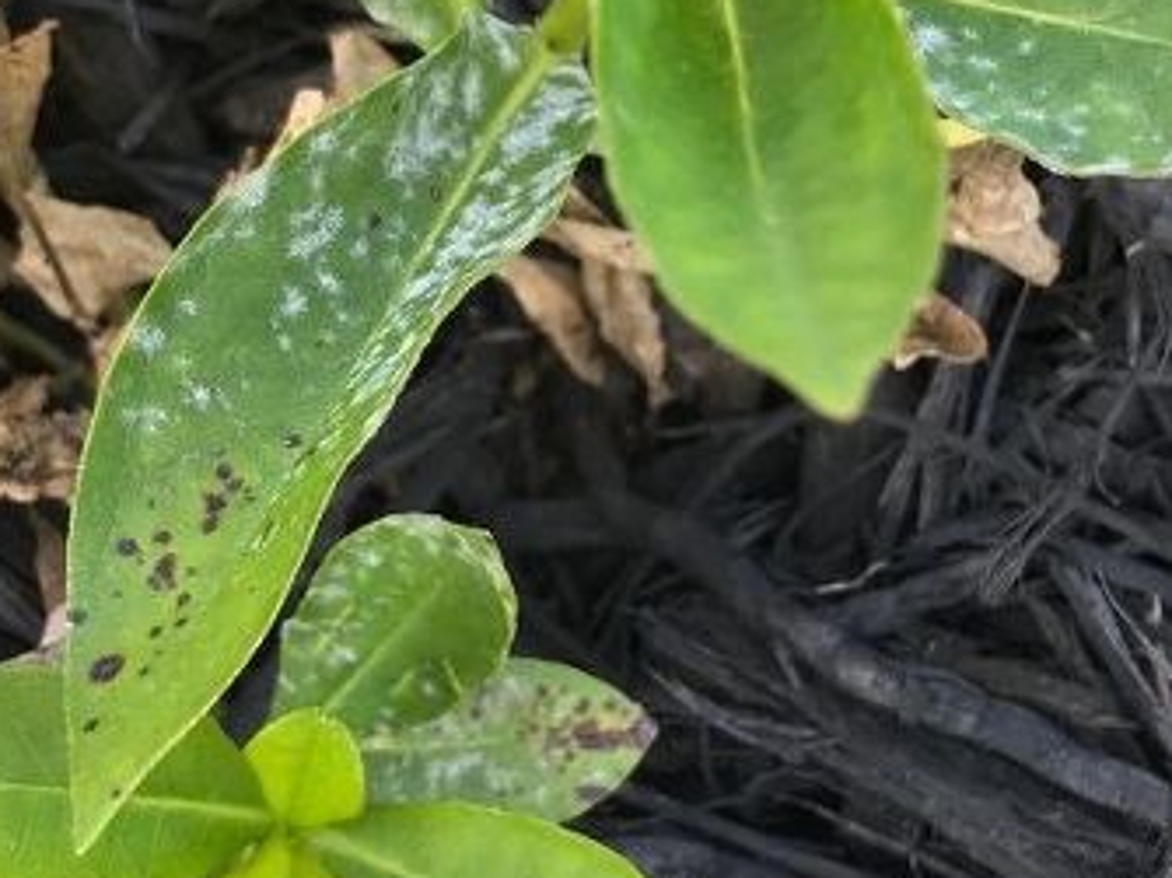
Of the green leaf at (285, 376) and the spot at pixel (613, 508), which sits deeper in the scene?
The more distant is the spot at pixel (613, 508).
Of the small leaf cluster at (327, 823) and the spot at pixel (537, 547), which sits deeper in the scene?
The more distant is the spot at pixel (537, 547).
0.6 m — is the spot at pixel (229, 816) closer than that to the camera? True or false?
true
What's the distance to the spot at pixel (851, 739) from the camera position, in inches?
13.2 in from the camera.
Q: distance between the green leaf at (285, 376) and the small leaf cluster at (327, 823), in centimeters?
Somewhere around 5.3 cm.
